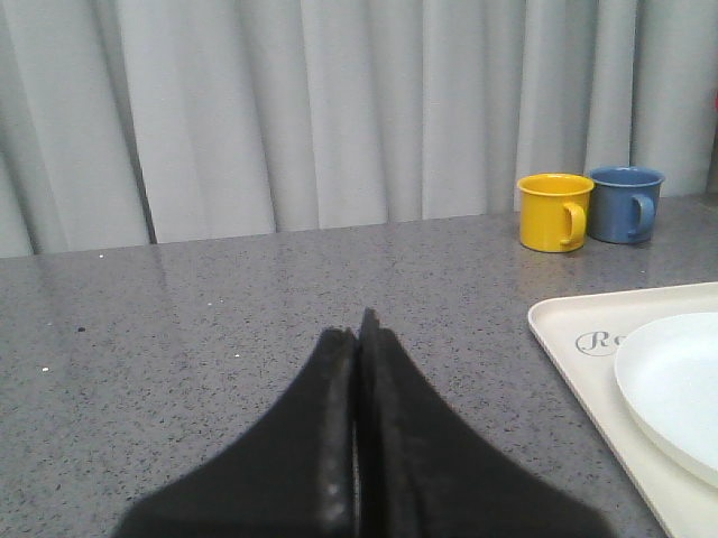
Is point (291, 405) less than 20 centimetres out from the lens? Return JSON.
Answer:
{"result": true}
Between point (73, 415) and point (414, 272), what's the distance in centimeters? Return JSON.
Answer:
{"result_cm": 32.7}
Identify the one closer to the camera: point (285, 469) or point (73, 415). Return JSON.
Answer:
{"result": "point (285, 469)"}
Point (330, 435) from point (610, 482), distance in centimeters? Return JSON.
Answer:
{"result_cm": 28.8}
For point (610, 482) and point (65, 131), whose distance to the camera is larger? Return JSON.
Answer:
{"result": "point (65, 131)"}
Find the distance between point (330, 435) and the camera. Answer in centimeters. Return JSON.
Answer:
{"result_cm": 7.5}
